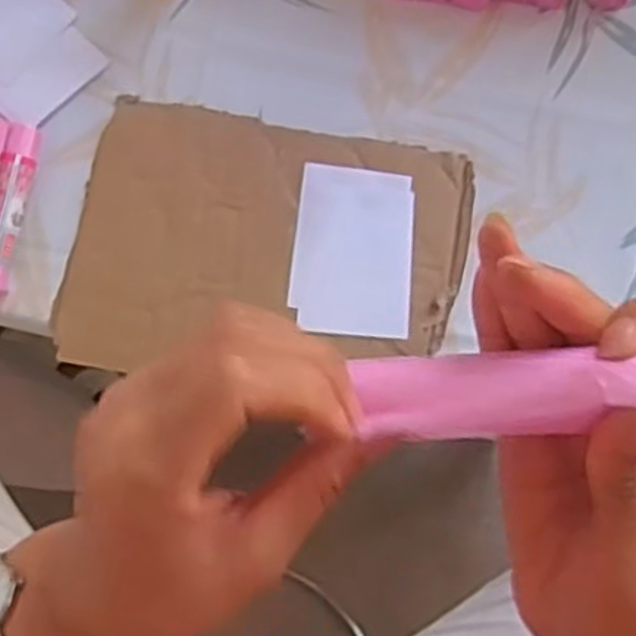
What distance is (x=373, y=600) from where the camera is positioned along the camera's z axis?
1058 millimetres

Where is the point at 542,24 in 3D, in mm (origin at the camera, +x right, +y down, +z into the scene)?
(174, -229, 695)

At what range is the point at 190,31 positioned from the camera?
26.53 inches

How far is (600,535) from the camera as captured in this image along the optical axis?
29.2 cm

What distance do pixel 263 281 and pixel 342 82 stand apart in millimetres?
168

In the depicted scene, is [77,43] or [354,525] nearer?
[77,43]

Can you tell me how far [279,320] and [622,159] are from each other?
11.25 inches

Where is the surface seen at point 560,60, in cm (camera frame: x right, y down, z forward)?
(18.6, -19.8, 69.0)

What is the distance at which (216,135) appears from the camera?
66.0 cm

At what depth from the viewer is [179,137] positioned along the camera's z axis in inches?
25.86

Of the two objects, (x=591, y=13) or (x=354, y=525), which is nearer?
(x=591, y=13)

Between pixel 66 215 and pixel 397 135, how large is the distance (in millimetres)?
252

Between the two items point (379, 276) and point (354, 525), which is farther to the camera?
point (354, 525)

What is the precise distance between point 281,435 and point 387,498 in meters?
0.153

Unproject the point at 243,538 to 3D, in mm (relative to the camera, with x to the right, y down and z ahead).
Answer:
(-23, 68, 280)

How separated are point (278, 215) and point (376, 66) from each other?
0.469ft

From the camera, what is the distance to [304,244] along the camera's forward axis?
2.128 ft

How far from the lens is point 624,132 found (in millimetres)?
681

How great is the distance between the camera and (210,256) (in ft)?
2.124

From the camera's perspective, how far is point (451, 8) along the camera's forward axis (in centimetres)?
69.5

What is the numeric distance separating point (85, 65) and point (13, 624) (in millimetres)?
467
